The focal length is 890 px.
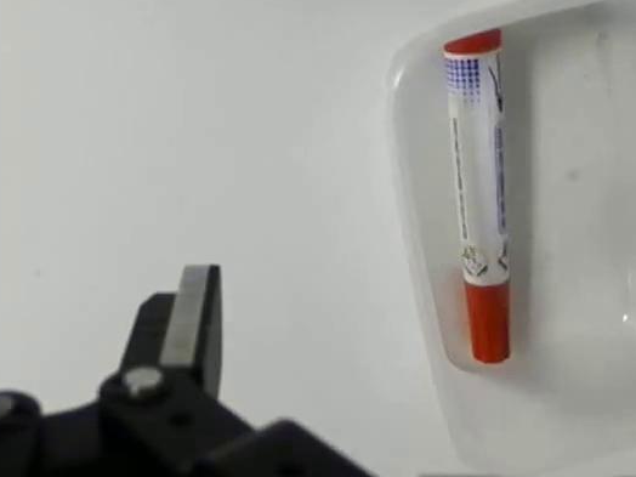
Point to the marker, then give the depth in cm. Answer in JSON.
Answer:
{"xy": [481, 172], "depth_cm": 31.9}

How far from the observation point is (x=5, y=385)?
33.1 centimetres

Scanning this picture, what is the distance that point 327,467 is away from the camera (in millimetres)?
96

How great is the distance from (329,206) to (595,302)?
0.378 ft

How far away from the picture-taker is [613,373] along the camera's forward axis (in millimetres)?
365

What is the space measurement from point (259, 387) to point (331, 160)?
0.10 metres

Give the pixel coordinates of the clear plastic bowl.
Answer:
(596, 183)

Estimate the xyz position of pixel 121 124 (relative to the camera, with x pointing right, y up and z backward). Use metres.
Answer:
(-0.067, 0.039, -0.303)

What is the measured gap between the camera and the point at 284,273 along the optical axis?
33.3 centimetres

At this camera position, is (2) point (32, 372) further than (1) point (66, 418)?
Yes

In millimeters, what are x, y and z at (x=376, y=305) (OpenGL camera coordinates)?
(22, -25, -343)

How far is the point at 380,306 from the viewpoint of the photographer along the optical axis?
0.34 meters

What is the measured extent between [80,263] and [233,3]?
108mm

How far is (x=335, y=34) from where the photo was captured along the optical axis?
30.3 cm

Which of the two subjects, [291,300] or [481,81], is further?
[291,300]

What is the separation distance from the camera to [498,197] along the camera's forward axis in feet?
1.06

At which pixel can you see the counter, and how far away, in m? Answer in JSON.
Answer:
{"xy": [97, 63], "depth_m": 0.294}

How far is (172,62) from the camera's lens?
29.8 cm

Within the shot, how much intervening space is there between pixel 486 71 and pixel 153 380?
0.22 m

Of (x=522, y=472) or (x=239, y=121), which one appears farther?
(x=522, y=472)
